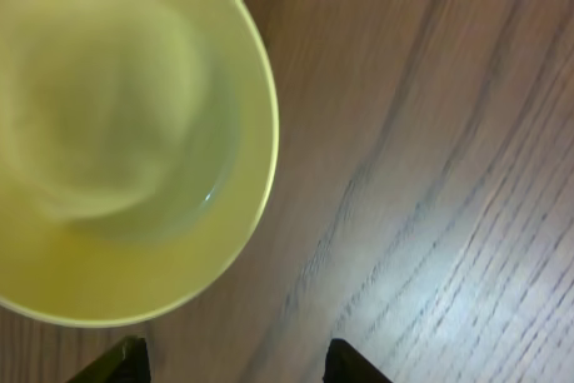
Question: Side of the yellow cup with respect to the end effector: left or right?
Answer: Left

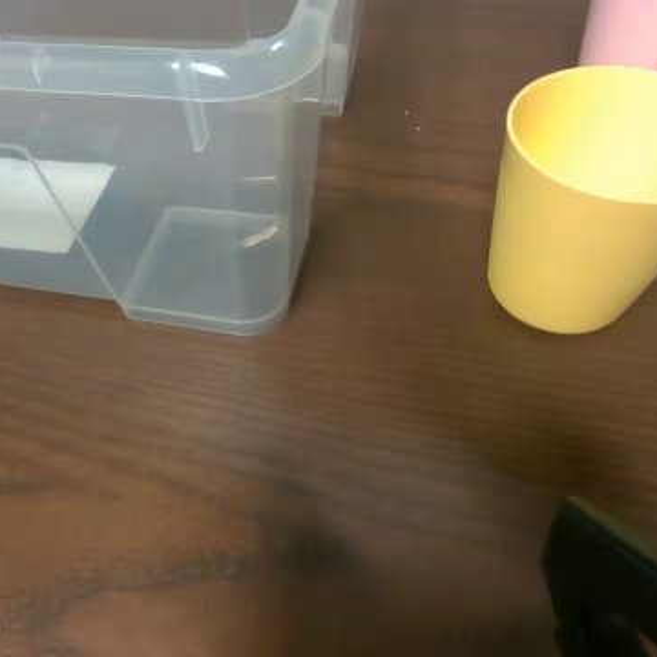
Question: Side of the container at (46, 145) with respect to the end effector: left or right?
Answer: Left

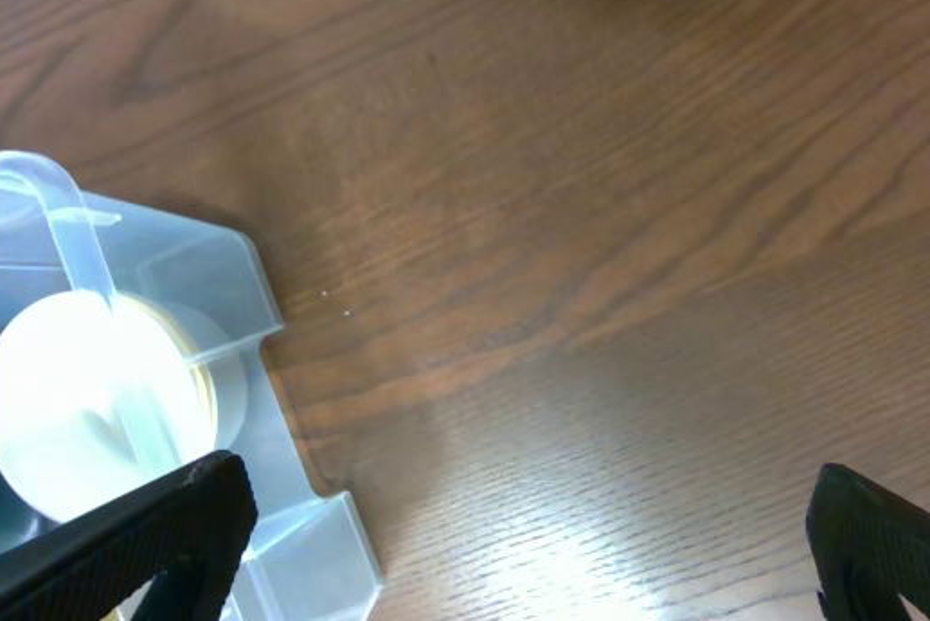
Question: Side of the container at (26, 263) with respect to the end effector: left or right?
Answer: Left

